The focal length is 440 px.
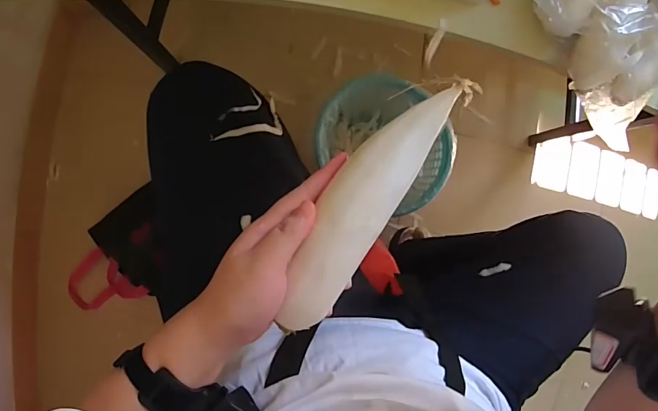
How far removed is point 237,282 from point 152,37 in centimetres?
75.6

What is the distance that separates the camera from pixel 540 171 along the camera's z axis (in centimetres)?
110.8

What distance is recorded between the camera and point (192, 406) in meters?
0.31

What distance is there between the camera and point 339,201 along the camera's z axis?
0.30 meters

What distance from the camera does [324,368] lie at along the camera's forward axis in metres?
0.35

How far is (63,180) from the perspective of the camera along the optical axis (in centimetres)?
104.2

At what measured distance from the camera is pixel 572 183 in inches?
43.70

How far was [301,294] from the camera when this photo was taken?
0.30m

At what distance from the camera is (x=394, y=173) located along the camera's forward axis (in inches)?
11.84

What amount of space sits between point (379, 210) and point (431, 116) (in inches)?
3.12

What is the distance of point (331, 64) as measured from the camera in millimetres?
1047

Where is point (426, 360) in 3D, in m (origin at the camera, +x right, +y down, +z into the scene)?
(0.088, 0.135, 0.368)

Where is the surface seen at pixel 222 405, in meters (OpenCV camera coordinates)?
(-0.080, 0.154, 0.308)

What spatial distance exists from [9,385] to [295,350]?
3.177ft

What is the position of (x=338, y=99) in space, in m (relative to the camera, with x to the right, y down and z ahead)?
(0.020, -0.197, 0.804)

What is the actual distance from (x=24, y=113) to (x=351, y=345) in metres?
1.00
